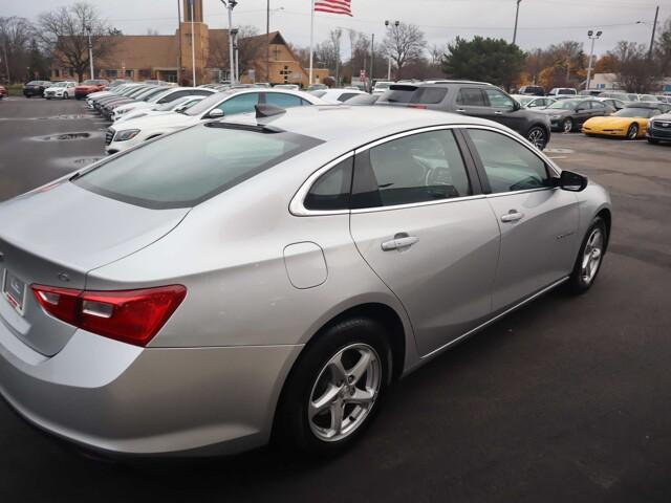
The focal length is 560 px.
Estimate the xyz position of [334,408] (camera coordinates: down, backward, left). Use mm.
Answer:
(727, -2582, 2)

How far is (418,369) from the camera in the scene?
3.33 metres

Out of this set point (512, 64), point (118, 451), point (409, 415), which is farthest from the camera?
point (512, 64)

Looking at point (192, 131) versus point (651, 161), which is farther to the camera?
point (651, 161)

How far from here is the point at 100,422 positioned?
6.34 feet

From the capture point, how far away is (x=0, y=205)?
9.50 feet

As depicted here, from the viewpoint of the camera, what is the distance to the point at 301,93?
484 inches

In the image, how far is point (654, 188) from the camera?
10438 mm

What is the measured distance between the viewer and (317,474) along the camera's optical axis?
8.38 ft

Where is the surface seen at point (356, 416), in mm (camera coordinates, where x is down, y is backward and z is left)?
(809, -2727, -105)

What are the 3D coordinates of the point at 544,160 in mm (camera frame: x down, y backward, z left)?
(-655, -4020, -1511)

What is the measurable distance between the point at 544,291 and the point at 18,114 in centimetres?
3098

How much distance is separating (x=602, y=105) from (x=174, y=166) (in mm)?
25469

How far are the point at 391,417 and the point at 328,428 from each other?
1.71 ft

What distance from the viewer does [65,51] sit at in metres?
78.9

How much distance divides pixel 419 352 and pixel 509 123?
12757 mm

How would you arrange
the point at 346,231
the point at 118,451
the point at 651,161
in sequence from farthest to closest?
the point at 651,161
the point at 346,231
the point at 118,451

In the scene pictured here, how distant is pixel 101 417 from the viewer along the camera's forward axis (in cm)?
192

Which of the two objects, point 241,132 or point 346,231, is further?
point 241,132

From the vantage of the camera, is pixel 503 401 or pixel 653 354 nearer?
pixel 503 401

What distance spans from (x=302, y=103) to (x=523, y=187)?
891 centimetres

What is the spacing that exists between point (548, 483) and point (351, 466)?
2.94 ft

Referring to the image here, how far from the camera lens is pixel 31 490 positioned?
2404 millimetres
